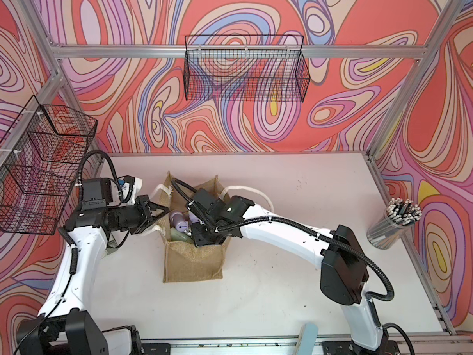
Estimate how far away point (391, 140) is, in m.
1.144
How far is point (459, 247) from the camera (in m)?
0.811
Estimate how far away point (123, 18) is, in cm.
85.3
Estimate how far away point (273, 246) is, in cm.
58.4
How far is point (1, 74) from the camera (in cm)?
72.3
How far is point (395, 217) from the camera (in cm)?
82.9
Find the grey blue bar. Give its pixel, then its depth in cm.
(306, 345), 73.2 cm
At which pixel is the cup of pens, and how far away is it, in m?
(399, 216), 0.823 m
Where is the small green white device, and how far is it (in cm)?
(107, 250), 92.2 cm
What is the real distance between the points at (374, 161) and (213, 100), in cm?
76.1
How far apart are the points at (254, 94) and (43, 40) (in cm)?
68.9
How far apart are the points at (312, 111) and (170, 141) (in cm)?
58.9
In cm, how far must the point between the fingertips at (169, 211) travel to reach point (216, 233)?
21.1
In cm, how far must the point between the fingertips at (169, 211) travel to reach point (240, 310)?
36.2
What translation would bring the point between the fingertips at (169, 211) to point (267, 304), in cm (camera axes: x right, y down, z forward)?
27.9, 28.5, 7.0
